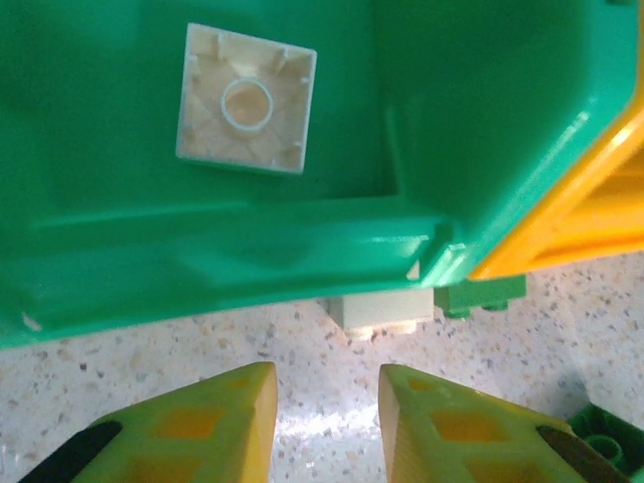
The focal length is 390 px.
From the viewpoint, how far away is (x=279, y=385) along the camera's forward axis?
0.438ft

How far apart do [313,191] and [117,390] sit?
0.283 feet

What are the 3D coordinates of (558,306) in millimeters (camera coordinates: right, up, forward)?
(99, -27, 162)

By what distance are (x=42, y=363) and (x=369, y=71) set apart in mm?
132

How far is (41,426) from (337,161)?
0.12 meters

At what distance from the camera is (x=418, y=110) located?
4.03 inches

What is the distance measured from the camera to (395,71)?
0.11 m

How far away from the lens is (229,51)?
0.311 feet

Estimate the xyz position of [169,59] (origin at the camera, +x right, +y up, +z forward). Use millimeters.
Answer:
(-43, 52, 111)

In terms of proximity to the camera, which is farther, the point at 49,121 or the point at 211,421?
the point at 49,121

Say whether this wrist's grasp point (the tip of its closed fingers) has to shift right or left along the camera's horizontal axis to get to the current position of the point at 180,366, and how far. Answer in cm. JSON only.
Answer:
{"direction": "left", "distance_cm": 4.6}

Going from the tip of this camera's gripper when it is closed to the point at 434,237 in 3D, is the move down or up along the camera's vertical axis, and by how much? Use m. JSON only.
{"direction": "up", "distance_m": 0.035}

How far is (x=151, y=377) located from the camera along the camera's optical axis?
0.400ft

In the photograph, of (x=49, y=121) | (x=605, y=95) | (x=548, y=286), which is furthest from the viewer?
(x=548, y=286)

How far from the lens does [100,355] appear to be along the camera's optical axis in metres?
0.12

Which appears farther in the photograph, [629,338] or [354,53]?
[629,338]

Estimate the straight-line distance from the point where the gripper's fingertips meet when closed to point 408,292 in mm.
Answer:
50

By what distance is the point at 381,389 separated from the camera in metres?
0.09

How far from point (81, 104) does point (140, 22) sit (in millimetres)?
28

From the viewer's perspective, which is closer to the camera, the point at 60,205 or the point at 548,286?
the point at 60,205

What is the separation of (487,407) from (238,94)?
0.09 m

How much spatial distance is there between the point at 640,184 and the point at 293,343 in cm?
11.4

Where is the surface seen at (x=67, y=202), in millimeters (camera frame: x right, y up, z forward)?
(-70, 11, 107)

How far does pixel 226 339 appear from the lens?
12.7cm

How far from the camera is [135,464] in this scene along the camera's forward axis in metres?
0.06

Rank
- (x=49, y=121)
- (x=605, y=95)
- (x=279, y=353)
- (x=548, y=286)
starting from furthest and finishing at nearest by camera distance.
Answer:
(x=548, y=286) > (x=279, y=353) > (x=49, y=121) > (x=605, y=95)

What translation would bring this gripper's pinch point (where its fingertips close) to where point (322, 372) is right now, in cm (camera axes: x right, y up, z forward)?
(-0.1, -1.2, 4.4)
